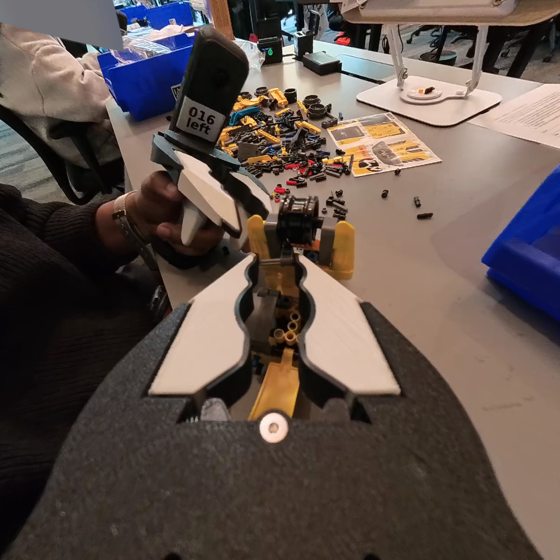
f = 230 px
- Find the distance between the point at (x=303, y=209) and the camera. In millimetres, please. Spell it out.
- One hundred thirty-five millimetres
- Is the point at (x=339, y=386) more than 100 millimetres from where the picture was taken? (yes/no)
- No
- distance camera the point at (x=187, y=375)
In millimetres, please. Spell it out.
- Sixty-seven millimetres
- I want to know how far the point at (x=56, y=421) is from the camera. In millimetres, please. Spell it out.
- Two hundred ten millimetres
